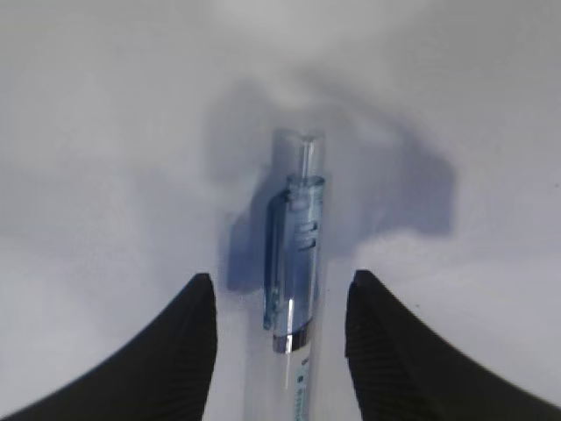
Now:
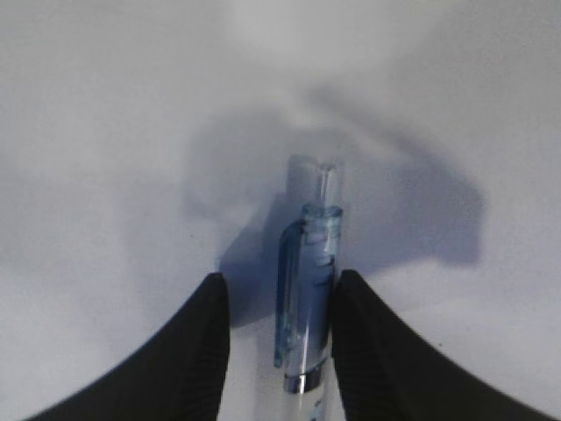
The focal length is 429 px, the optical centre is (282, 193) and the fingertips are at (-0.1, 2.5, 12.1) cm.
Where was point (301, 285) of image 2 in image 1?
[286, 250]
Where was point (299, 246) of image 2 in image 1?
[284, 213]
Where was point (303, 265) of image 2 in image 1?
[288, 231]
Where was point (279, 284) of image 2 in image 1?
[267, 250]
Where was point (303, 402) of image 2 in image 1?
[291, 360]
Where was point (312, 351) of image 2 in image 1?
[298, 311]
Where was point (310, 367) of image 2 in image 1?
[297, 327]
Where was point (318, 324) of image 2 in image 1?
[303, 287]
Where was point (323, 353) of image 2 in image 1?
[308, 312]
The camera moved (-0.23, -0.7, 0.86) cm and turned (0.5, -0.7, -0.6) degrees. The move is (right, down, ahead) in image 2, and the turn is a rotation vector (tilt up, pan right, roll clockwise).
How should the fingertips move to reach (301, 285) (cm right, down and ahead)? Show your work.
Match in image 1: (286, 250)
Lens distortion: small
Corrected for the turn = (286, 250) rotated by (-0.5, 0.7, 0.6) degrees = (291, 254)
Shift in y = 254 − 285 = -31 px
Pixels from centre = 254 − 193 = 61 px
Depth = (focal length × move down − pixels from centre × move ahead) / shift = (429 × (-0.7) − 61 × 0.86) / (-31) = (-300.3 − 52.46) / (-31) = -352.76 / (-31) = 11.4 cm
Right of the camera = (x − centre x) × depth / focal length = (301 − 282) × 11.4 / 429 = 0.5 cm
Down from the camera = (y − centre y) × depth / focal length = (285 − 193) × 11.4 / 429 = 2.4 cm
Offset = (right, down, depth) − fingertips = (0.5, 2.4, 11.4) − (-0.1, 2.5, 12.1) = (0.6, -0.1, -0.7) cm
Is that point where the fingertips would close? yes
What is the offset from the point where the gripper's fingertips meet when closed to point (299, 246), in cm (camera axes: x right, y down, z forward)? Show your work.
Match in image 1: (284, 213)
Lens distortion: small
Corrected for the turn = (284, 213) rotated by (-0.5, 0.7, 0.6) degrees = (289, 217)
Shift in y = 217 − 246 = -29 px
Pixels from centre = 217 − 193 = 24 px
Depth = (focal length × move down − pixels from centre × move ahead) / shift = (429 × (-0.7) − 24 × 0.86) / (-29) = (-300.3 − 20.64) / (-29) = -320.94 / (-29) = 11.1 cm
Right of the camera = (x − centre x) × depth / focal length = (299 − 282) × 11.1 / 429 = 0.4 cm
Down from the camera = (y − centre y) × depth / focal length = (246 − 193) × 11.1 / 429 = 1.4 cm
Offset = (right, down, depth) − fingertips = (0.4, 1.4, 11.1) − (-0.1, 2.5, 12.1) = (0.5, -1.1, -1.0) cm
Is that point where the fingertips would close? maybe
